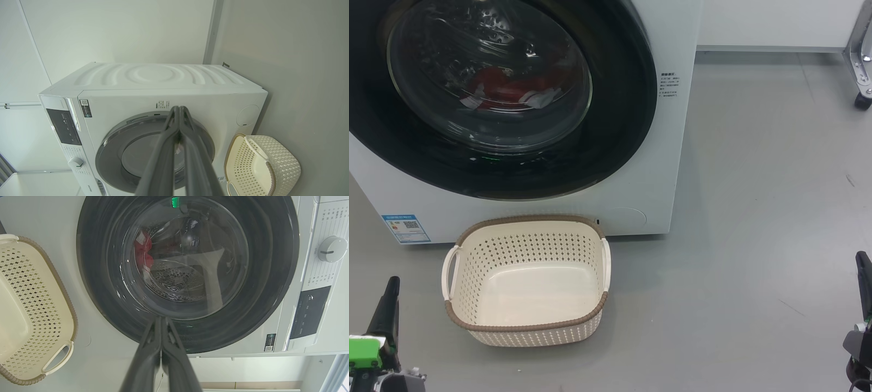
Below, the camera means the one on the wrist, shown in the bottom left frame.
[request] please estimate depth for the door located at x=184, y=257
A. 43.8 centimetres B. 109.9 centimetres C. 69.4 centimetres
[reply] A
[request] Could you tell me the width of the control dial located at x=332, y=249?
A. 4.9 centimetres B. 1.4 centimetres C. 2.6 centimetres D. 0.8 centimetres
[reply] A
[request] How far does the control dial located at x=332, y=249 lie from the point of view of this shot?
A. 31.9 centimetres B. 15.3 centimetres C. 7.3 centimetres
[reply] A
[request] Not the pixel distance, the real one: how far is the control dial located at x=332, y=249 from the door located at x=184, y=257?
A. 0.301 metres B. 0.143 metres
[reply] A
